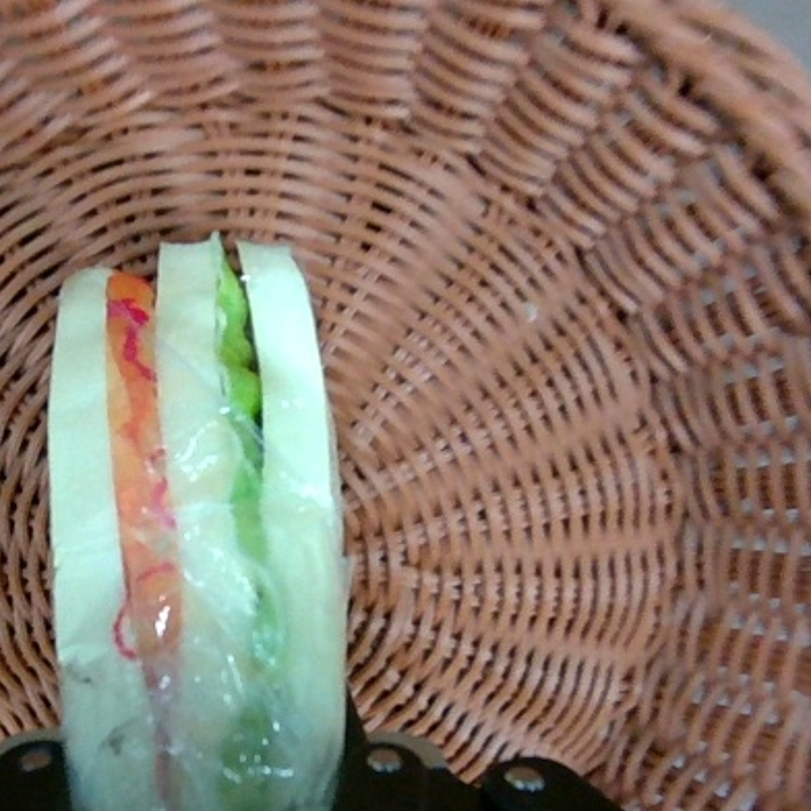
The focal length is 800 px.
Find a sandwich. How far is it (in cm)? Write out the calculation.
Pixel: (195, 553)
Endpoints: (54, 584), (345, 575)
Apparent size = √((345 − 54)² + (584 − 575)²) = 291 px
Physical size ≈ 4.4 cm
Depth = focal length × physical size ÷ apparent size = 800 × 4.4 ÷ 291 = 12.1 cm
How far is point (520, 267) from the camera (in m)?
0.19
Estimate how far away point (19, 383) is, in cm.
19.2
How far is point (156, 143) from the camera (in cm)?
18.6
